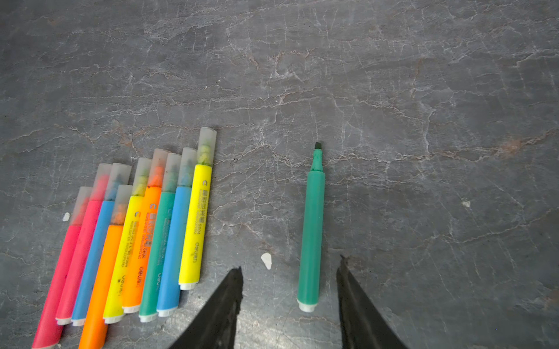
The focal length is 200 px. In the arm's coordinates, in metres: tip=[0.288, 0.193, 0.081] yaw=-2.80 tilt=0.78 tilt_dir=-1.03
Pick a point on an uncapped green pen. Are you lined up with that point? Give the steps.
Uncapped green pen: pixel (311, 230)
Going straight down, the gripper lands at: (299, 262)
Error right in the picture ≈ 0.010 m
Error up in the picture ≈ 0.022 m
Picture right, in the arm's axes = (cos(yaw), sin(yaw)) = (cos(-2.80), sin(-2.80)) = (-0.942, -0.335)
Picture up, in the arm's axes = (-sin(yaw), cos(yaw)) = (0.335, -0.942)
Move = error right * picture right + error up * picture up = 0.010 * (-0.942, -0.335) + 0.022 * (0.335, -0.942) = (-0.002, -0.024) m
New position = tip + move = (0.288, 0.193) + (-0.002, -0.024) = (0.286, 0.169) m
Length of the move = sqrt((-0.002)^2 + (-0.024)^2) = 0.024 m
Lined up (within 0.02 m)? 0.024 >= 0.02, so no
